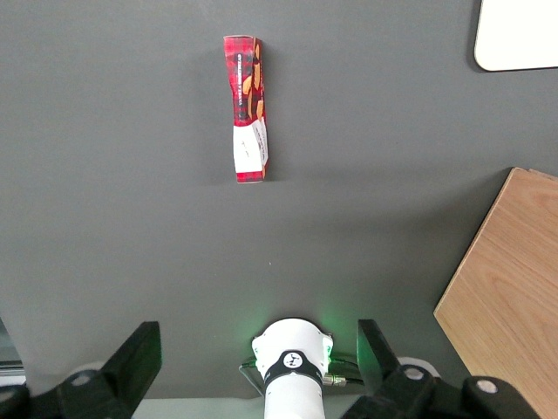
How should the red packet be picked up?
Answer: Grip it gently across its narrow sides so the contents aren't crushed.
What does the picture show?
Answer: A slim red packet lies on a grey surface, with a wood-grain panel at the right, part of a white object at the top right, and a white robot part and black gripper fingers at the bottom.
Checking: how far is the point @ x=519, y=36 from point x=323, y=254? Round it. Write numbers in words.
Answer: Fifty centimetres.
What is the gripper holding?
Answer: Nothing
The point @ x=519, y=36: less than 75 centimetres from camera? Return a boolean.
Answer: True
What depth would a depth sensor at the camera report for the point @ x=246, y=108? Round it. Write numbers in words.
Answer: Forty-nine centimetres.
